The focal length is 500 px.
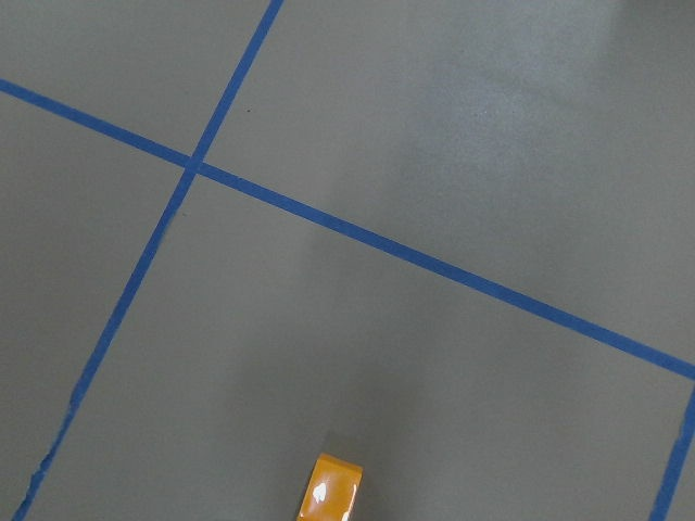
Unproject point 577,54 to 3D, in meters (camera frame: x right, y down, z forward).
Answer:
(0.177, -0.159, 0.389)

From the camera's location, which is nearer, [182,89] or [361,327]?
[361,327]

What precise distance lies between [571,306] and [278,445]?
9.09 inches

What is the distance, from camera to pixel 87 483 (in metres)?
0.360

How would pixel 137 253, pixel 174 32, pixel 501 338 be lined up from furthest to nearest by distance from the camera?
pixel 174 32 → pixel 137 253 → pixel 501 338

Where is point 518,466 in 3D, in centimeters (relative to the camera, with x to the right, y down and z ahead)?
(11.6, 14.2, 34.4)

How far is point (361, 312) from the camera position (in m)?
0.368

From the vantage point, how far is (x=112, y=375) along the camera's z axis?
0.371 m

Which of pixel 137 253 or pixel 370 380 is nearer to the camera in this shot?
pixel 370 380

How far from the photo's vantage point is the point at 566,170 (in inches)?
14.76

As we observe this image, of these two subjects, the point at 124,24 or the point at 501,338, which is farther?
the point at 124,24

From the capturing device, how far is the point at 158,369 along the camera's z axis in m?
0.370

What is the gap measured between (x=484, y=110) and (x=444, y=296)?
0.148 m

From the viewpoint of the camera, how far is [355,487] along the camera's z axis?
329 millimetres

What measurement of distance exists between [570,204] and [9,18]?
487mm

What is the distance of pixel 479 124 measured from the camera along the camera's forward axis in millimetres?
385

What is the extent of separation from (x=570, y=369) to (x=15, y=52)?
0.508 m

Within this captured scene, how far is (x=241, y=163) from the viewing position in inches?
15.44

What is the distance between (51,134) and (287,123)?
7.60 inches

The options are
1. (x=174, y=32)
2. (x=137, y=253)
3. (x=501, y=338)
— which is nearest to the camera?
(x=501, y=338)

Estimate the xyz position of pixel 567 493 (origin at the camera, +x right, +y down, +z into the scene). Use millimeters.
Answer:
(148, 159, 339)

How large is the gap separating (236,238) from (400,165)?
0.137 meters

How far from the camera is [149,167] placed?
1.300 ft
